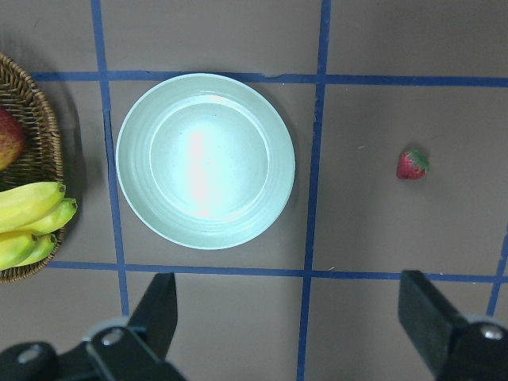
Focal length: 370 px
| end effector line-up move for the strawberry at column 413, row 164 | 5.8 in to the right, then 0.6 in up |
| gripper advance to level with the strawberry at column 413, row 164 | 9.8 in |
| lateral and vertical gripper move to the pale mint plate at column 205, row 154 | 3.2 in to the left, then 0.9 in up |
